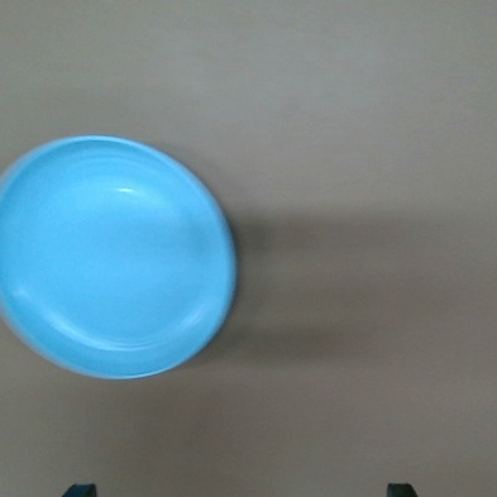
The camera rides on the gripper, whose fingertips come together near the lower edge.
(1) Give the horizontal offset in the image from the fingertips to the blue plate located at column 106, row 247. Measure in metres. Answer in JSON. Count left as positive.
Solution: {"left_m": 0.128}
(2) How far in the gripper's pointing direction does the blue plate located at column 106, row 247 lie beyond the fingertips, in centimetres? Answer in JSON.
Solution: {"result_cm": 24.8}
